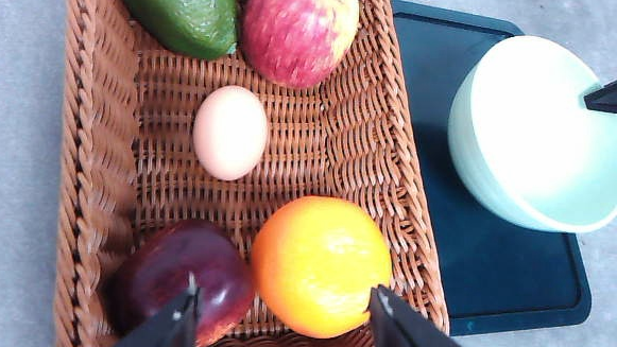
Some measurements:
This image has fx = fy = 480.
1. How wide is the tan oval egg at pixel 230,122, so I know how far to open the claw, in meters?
Best guess: 0.042 m.
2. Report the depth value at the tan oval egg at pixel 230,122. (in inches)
Roughly 10.7 in.
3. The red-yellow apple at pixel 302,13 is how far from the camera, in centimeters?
Roughly 27.6 cm.
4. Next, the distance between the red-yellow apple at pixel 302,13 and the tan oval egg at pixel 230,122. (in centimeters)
It's about 7.5 cm.
